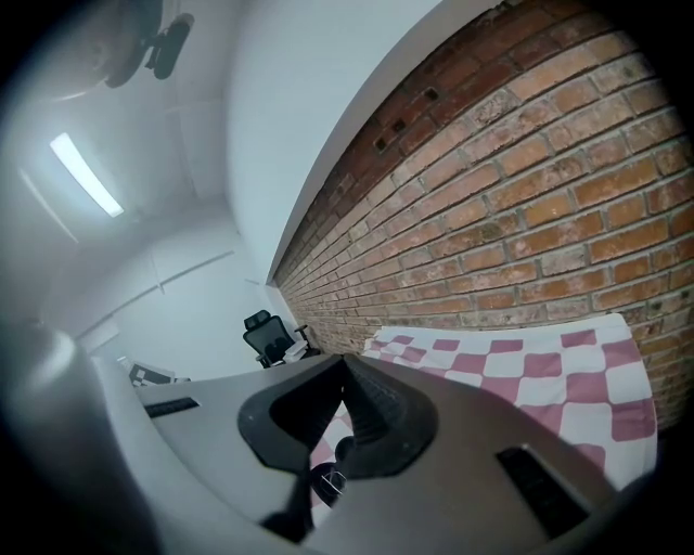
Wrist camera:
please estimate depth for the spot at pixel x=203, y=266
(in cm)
189.3 centimetres
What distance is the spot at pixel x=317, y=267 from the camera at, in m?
1.025 metres
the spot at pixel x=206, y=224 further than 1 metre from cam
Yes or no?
yes
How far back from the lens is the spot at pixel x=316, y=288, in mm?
1191 millimetres
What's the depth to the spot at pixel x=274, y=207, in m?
0.794 metres
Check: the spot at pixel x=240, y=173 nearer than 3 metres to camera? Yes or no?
yes
